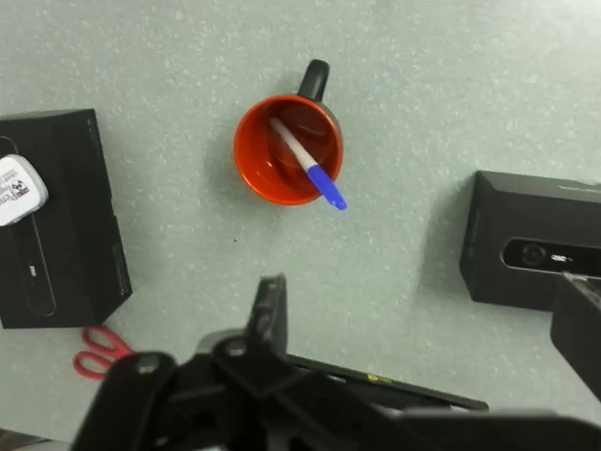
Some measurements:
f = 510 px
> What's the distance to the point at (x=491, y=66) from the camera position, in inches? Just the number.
17.4
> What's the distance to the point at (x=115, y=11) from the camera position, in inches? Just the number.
18.7
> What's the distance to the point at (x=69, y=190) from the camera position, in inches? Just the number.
18.2
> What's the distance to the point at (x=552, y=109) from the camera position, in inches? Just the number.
17.5
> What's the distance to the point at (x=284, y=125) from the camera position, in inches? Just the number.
18.9
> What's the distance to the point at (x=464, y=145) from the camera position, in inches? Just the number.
18.3
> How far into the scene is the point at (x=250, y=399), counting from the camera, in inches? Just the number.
4.0
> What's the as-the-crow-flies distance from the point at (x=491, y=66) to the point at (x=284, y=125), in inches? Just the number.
7.5
